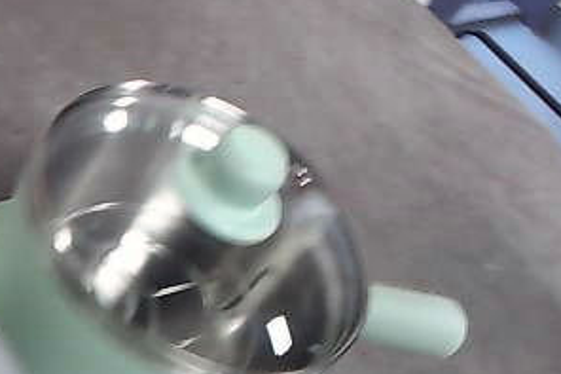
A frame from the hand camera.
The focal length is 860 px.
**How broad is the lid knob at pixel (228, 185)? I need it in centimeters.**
Just about 4.5 centimeters.

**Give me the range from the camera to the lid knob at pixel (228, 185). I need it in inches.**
Close to 13.1 inches.

